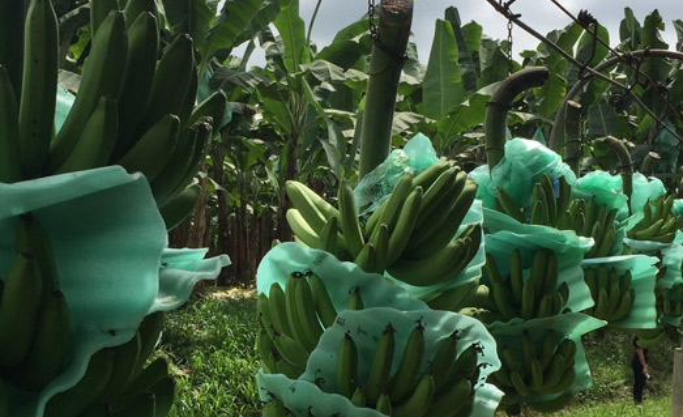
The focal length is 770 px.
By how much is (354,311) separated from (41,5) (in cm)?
108

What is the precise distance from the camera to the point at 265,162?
1268 centimetres

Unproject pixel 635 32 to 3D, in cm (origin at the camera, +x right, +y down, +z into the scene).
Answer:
(482, -289, 1342)

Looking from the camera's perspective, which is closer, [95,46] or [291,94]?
[95,46]

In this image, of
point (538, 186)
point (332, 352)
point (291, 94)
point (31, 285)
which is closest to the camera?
point (31, 285)

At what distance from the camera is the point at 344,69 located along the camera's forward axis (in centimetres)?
939

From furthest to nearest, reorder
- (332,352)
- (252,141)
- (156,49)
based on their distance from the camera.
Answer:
1. (252,141)
2. (332,352)
3. (156,49)

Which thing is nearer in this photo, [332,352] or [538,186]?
[332,352]

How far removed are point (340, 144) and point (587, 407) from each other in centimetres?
575

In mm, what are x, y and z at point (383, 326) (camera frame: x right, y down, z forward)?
(99, 284, 1869)

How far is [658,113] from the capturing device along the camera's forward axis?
1217 cm

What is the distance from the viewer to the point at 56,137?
1059 millimetres

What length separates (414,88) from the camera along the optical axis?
34.4 ft

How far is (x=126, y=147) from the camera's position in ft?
3.71

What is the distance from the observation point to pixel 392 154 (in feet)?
7.23

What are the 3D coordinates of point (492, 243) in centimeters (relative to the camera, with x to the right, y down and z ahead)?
(58, 14, 305)

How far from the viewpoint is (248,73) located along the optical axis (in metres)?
7.82

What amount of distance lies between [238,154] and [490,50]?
417 centimetres

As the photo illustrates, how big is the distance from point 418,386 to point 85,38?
23.8ft

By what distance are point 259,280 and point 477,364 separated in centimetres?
64

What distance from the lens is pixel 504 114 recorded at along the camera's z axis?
3.15 meters

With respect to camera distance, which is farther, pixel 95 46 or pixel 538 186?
pixel 538 186

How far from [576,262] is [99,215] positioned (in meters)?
2.45
